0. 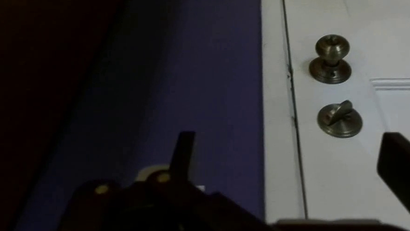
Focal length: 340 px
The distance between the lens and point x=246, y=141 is 47.6 cm.
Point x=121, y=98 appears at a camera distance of 55.5 cm.
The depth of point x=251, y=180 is 43.8 cm.
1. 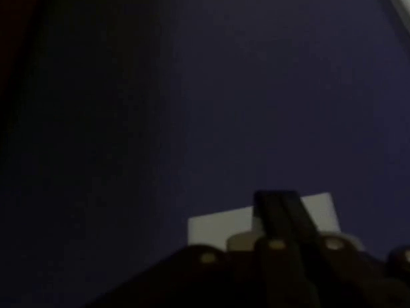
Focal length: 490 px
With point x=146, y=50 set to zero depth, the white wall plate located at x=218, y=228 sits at -12.8 cm.
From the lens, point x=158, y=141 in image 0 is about 49.2 cm away.
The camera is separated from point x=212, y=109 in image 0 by 51.9 cm.
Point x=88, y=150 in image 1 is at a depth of 33.4 cm.
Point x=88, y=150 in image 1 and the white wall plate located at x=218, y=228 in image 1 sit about 11.9 cm from each other.
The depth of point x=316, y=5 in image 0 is 67.0 cm.
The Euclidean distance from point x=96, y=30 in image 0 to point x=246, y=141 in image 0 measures 34.3 cm.
